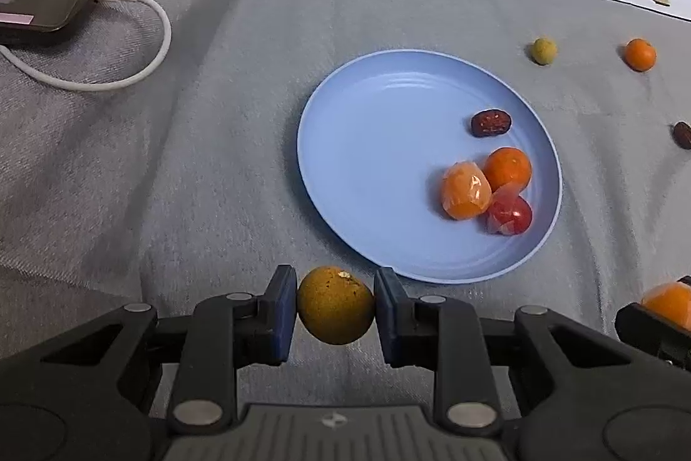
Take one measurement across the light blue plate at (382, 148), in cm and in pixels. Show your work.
Physical size ≈ 19.9 cm
Opposite edges: (303, 108), (554, 224)
Size in the image = √((554 − 303)² + (224 − 108)²) = 277 px
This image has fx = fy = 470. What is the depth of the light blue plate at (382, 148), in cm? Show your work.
Depth = focal length × physical size / size in the image = 470 × 19.9 / 277 = 33.8 cm
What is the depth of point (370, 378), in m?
0.255
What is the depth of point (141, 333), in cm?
8.2
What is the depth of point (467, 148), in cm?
35.6
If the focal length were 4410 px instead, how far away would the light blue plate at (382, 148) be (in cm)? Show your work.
Depth = focal length × physical size / size in the image = 4410 × 19.9 / 277 = 316.8 cm
